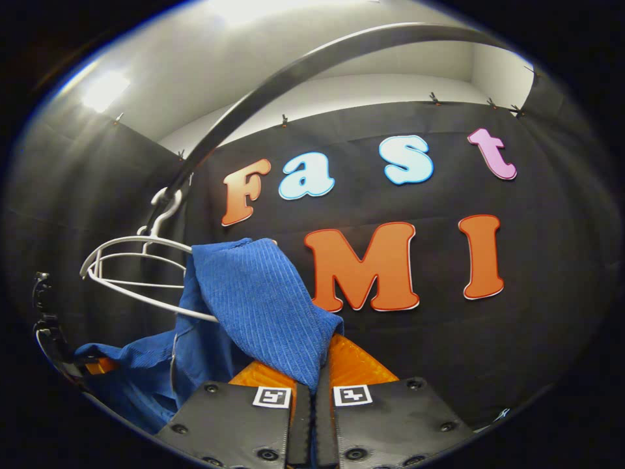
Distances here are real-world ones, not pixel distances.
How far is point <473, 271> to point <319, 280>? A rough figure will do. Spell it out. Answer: Twenty-two inches
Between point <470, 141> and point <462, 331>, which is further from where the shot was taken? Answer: Point <470, 141>
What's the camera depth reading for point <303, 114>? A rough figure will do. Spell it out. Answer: Forty-five inches
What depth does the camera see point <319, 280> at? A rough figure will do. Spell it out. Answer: Twenty-nine inches
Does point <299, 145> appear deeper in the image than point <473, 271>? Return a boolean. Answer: True
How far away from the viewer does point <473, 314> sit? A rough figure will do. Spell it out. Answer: Twenty inches
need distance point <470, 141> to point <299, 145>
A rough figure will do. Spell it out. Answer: Thirty-two inches
